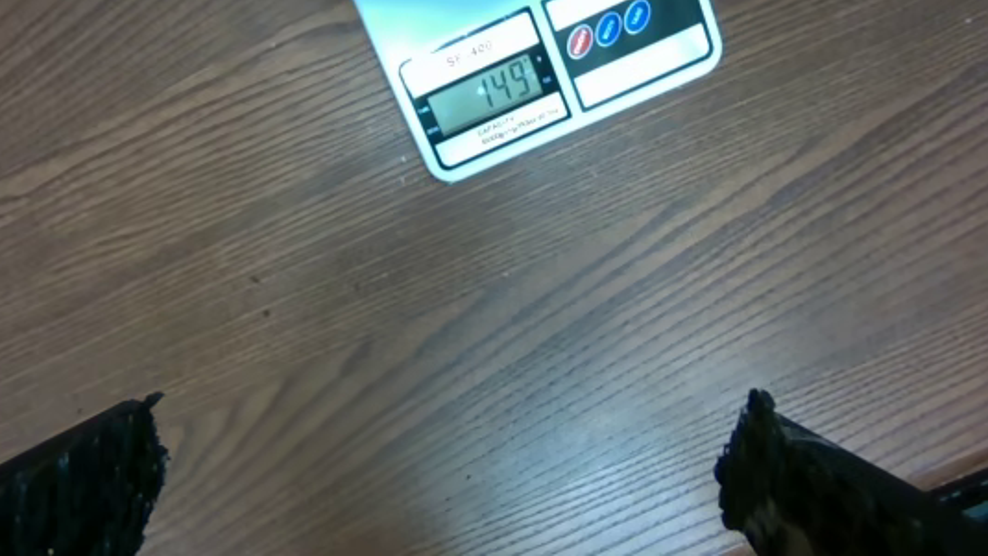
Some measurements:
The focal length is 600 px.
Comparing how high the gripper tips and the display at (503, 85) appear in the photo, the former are lower.
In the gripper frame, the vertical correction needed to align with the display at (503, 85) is 0.005 m up.
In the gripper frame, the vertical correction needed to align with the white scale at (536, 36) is 0.028 m up.
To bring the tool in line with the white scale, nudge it right.
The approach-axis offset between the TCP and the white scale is 0.222 m.
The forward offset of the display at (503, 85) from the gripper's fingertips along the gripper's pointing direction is 0.218 m.
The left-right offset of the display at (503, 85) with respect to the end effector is 0.024 m right.
